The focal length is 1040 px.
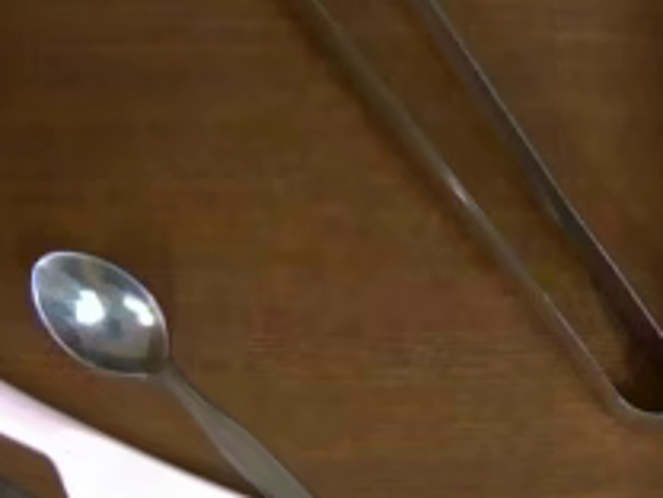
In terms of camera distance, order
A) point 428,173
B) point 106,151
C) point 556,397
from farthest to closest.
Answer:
point 106,151 > point 428,173 > point 556,397

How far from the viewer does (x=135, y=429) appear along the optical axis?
309 millimetres

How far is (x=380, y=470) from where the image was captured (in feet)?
0.960

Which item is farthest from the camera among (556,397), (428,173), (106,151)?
(106,151)

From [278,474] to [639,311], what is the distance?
113 millimetres

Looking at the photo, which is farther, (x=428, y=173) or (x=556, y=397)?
(x=428, y=173)

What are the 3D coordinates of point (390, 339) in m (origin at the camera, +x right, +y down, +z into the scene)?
(0.018, 0.026, 0.304)

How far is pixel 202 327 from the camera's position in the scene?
315 millimetres

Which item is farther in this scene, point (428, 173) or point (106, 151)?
point (106, 151)

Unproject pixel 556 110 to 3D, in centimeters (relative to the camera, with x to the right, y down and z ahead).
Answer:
(6.9, -4.3, 31.7)

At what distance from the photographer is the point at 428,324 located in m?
0.303

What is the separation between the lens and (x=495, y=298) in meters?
0.302

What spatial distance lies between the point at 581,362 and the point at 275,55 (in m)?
0.135

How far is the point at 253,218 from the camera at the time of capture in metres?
0.323

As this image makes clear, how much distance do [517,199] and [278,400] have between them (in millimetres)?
92

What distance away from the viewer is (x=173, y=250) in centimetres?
32.4

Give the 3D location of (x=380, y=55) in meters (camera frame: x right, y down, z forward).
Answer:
(0.017, -0.060, 0.333)

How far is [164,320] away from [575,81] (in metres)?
0.143

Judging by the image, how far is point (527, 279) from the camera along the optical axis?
301mm

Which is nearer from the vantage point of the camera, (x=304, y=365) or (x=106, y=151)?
(x=304, y=365)

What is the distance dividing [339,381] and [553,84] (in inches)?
4.42

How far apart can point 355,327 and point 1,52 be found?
0.143 metres

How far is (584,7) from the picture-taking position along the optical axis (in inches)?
12.86
